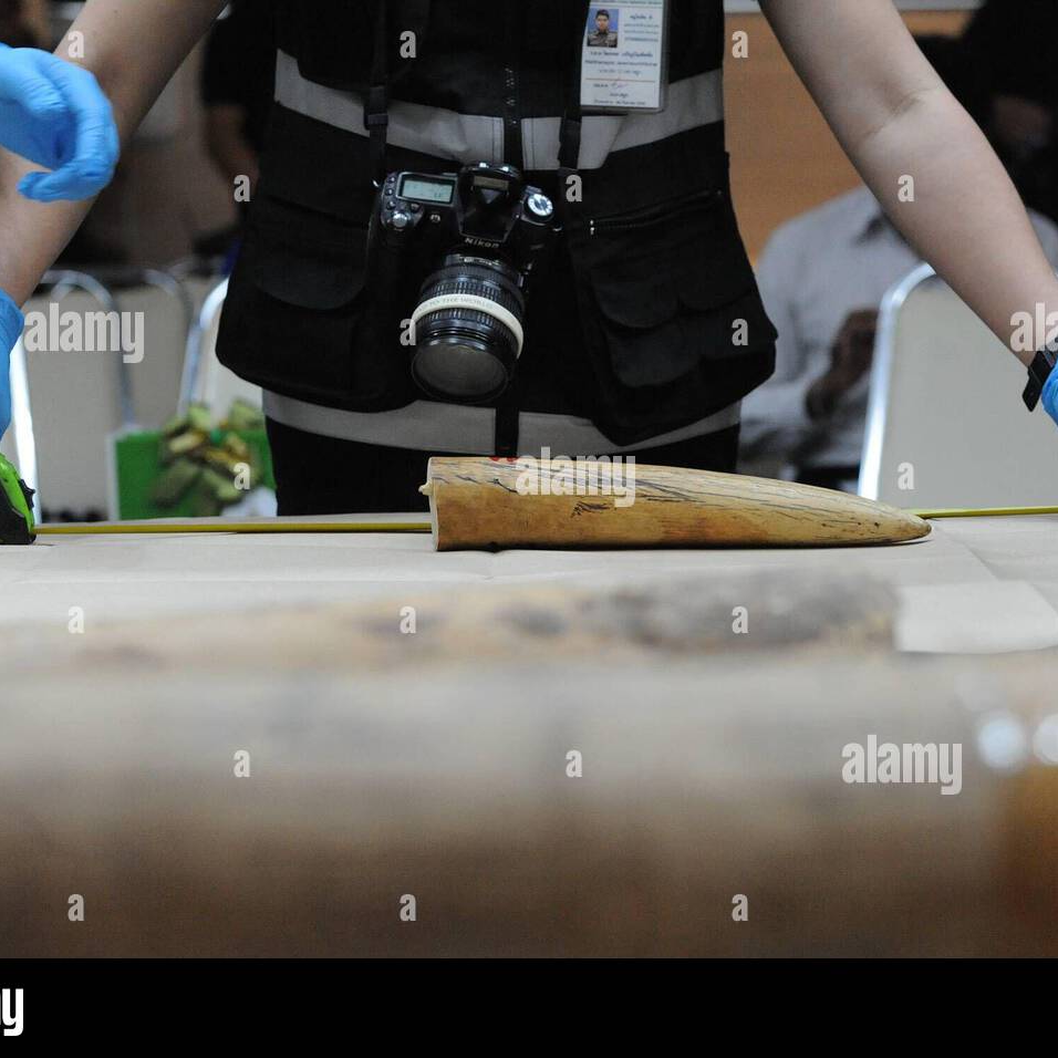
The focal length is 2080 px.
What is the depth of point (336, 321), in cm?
151.3
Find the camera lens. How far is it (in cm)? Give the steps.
Position in the image: (468, 329)
Edge pixels: (455, 401), (480, 258)
Size in pixels = √((480 - 455)² + (401 - 258)²) = 145 px
Real size ≈ 9.3 cm
Distance = focal length × real size / size in pixels = 2080 × 9.3 / 145 = 133.4 cm
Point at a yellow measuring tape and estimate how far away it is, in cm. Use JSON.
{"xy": [425, 526], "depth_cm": 137.0}
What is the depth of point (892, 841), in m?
0.99
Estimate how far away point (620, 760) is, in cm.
99.7
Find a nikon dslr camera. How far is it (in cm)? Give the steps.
Position in the image: (458, 271)
Edge pixels: (460, 170), (464, 403)
Size in pixels = √((464 - 460)² + (403 - 170)²) = 233 px
Real size ≈ 15.9 cm
Distance = focal length × real size / size in pixels = 2080 × 15.9 / 233 = 141.9 cm
